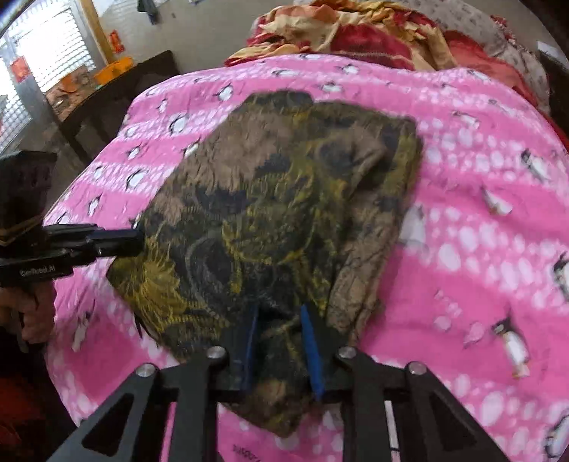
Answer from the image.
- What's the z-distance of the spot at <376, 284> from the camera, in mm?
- The camera is 118mm from the spot at <376, 284>.
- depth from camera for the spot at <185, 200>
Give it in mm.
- It's 179mm away.
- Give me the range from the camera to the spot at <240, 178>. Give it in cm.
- Roughly 17.8cm from the viewpoint.
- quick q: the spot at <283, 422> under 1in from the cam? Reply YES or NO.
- NO
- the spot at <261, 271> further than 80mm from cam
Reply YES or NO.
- YES
